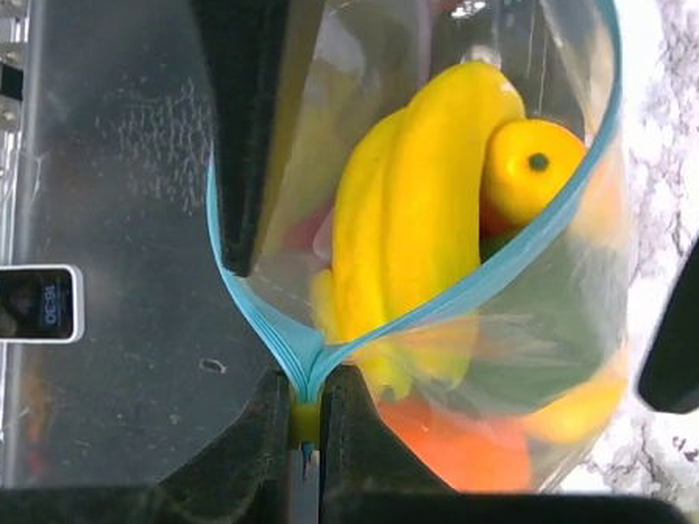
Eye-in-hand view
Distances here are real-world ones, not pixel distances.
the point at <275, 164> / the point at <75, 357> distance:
58 centimetres
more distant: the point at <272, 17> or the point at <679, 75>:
the point at <679, 75>
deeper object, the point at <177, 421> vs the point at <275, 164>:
the point at <177, 421>
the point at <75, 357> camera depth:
60 centimetres
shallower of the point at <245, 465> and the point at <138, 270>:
the point at <245, 465>
